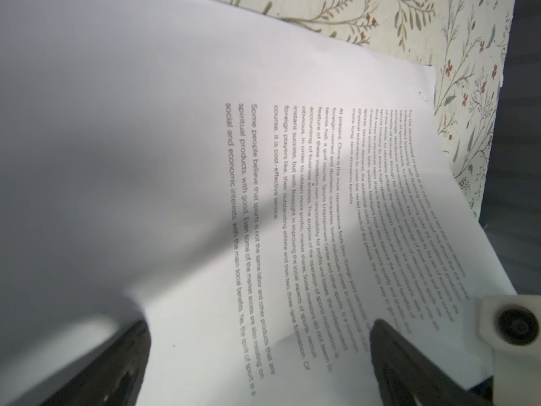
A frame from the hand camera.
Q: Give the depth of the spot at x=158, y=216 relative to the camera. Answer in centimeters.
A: 8.8 centimeters
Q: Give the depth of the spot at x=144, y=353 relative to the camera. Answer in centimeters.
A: 8.8 centimeters
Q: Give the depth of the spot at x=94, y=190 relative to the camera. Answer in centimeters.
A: 7.4 centimeters
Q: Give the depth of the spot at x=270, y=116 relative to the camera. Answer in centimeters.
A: 11.1 centimeters
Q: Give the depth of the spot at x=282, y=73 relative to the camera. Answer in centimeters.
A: 11.0 centimeters
